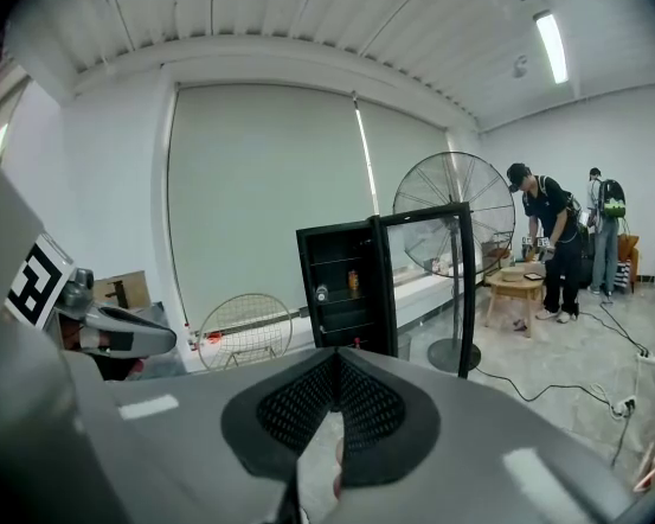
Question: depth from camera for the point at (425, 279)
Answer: 0.72m

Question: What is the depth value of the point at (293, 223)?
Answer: 1.37m

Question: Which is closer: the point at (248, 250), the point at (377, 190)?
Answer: The point at (248, 250)

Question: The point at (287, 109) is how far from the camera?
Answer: 1.30m

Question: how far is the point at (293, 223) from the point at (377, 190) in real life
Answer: 0.90m

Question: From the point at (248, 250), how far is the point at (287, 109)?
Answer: 1.29m

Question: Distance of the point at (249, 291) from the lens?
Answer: 1.27m

